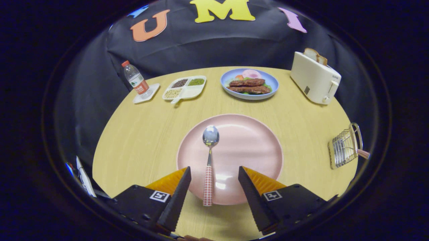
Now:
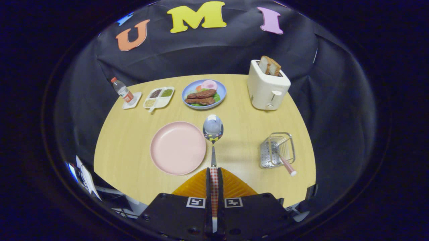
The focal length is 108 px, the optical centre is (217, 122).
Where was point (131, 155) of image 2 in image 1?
[140, 168]
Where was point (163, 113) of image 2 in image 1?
[194, 106]
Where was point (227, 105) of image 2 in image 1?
[281, 96]
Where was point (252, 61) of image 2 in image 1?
[297, 53]
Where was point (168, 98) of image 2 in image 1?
[199, 87]
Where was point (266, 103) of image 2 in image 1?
[324, 96]
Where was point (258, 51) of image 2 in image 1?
[289, 47]
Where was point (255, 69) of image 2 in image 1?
[307, 58]
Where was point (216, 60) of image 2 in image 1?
[249, 52]
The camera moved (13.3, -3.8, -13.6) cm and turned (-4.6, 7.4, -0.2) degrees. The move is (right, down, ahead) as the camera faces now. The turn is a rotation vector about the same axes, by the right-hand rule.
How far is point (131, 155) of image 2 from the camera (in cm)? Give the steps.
In image 1: (140, 168)
Lens distortion: too large to triangulate
Depth: about 31.6 cm
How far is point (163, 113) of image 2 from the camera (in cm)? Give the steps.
In image 1: (194, 106)
Lens distortion: too large to triangulate
Depth: about 44.4 cm
